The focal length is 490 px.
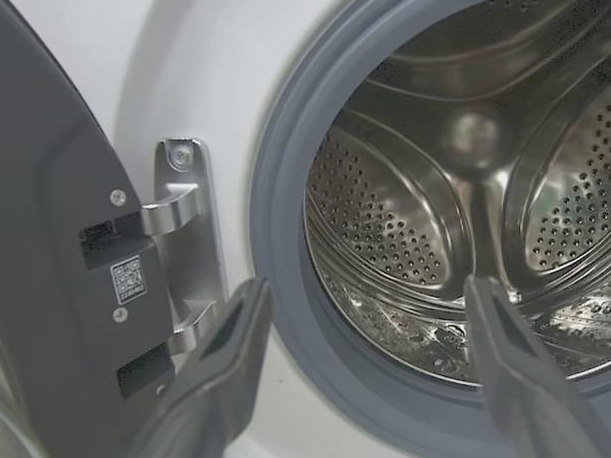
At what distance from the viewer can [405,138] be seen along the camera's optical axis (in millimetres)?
636

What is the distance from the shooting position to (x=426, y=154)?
25.18 inches

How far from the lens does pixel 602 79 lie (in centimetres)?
57.1

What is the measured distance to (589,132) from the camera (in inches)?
23.50

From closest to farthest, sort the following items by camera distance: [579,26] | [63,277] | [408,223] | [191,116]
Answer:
[63,277] < [191,116] < [579,26] < [408,223]

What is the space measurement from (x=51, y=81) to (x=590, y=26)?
1.877ft

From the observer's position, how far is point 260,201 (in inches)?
11.69

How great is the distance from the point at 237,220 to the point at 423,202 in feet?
1.374

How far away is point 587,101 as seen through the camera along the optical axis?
0.583 meters

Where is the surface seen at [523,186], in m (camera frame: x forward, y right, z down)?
(0.633, 0.290, -0.058)

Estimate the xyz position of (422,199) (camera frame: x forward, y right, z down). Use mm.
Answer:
(671, 160, -41)

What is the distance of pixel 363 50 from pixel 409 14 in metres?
0.028

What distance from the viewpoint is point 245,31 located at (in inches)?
10.47

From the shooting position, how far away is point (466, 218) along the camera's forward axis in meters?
0.664

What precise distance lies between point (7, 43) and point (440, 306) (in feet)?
2.078

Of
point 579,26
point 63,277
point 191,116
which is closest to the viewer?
point 63,277

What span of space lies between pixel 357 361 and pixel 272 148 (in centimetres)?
17.2

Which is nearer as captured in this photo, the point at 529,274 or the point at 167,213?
the point at 167,213

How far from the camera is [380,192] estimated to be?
27.04 inches

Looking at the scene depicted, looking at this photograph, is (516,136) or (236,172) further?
(516,136)

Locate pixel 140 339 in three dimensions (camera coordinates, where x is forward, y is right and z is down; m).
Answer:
(0.270, -0.086, 0.058)

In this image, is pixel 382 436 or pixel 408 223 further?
pixel 408 223

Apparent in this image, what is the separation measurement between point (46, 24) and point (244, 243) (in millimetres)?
149
